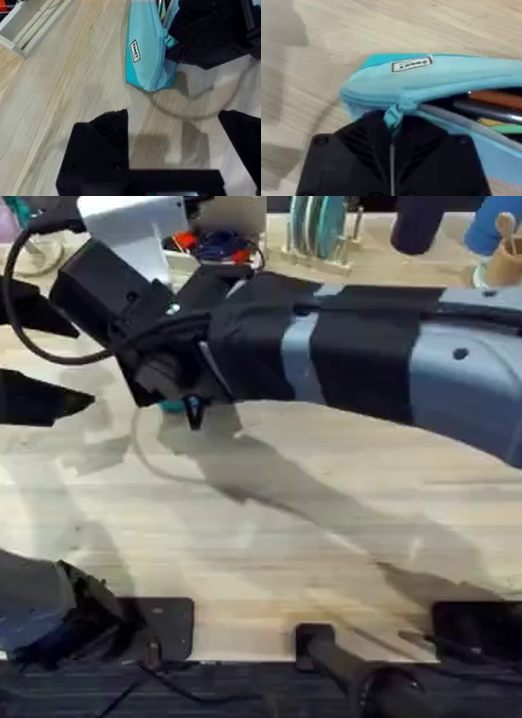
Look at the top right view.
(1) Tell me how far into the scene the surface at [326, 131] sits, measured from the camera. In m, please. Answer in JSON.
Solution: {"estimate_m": 0.275}
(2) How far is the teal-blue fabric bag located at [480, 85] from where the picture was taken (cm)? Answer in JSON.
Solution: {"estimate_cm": 19.4}
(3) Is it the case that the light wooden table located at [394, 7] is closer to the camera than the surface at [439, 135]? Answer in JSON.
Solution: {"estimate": false}
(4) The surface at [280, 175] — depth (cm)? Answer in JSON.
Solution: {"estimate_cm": 27.4}
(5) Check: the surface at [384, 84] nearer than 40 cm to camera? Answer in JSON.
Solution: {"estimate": true}
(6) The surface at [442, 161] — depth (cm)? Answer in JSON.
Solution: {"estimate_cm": 14.6}
